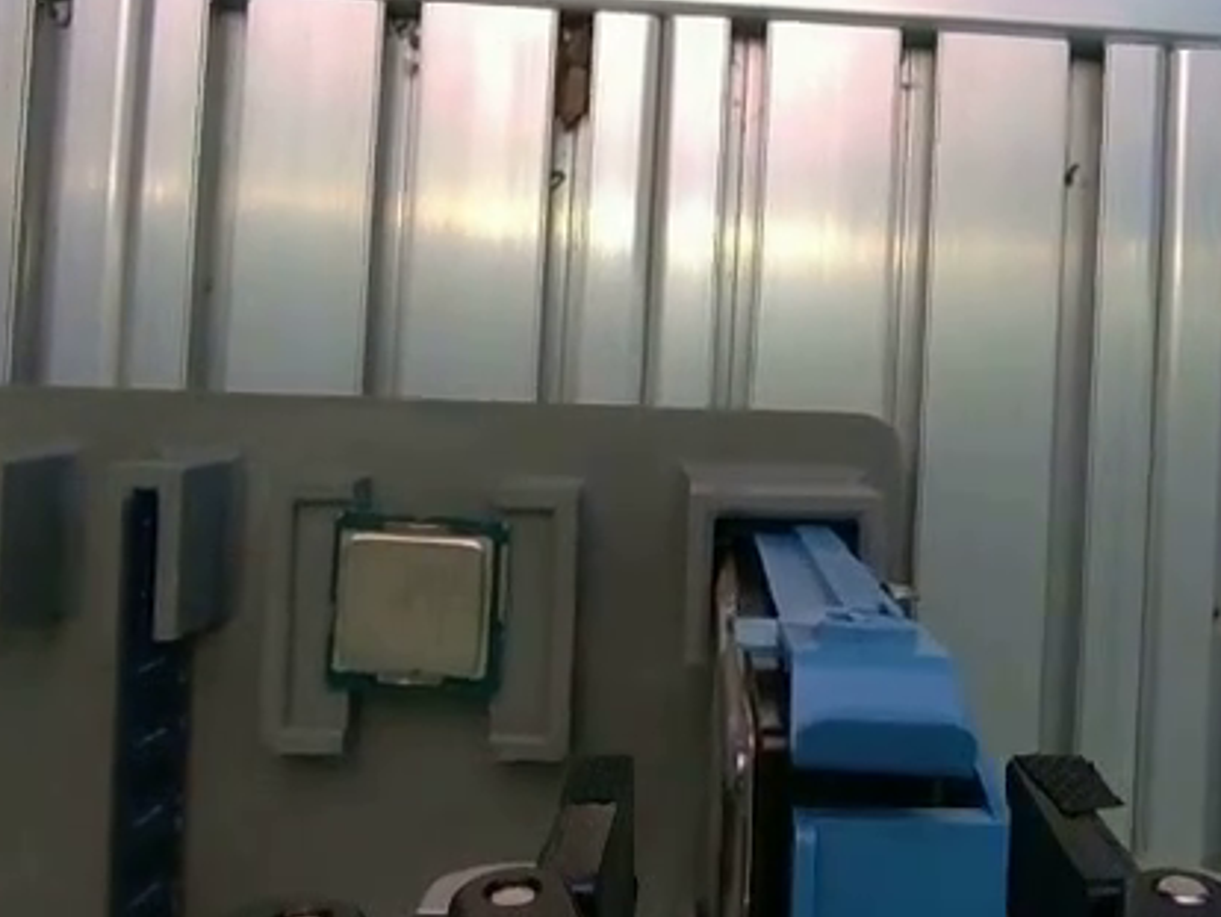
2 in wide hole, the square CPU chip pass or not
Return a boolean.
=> True
